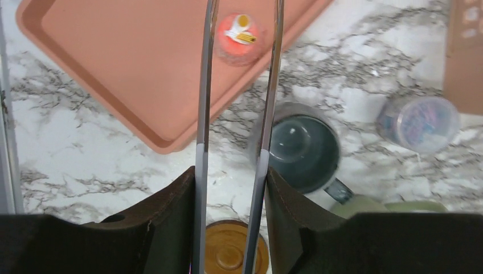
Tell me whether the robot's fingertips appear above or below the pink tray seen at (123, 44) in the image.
Below.
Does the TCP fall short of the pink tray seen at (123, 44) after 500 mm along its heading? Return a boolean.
false
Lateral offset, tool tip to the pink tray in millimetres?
131 mm left.
